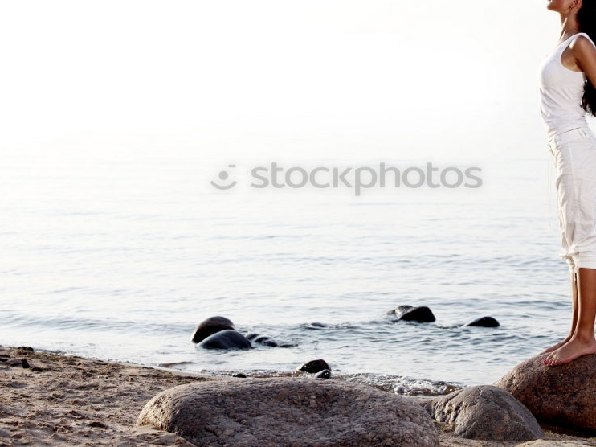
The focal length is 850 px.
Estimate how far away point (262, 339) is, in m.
9.070
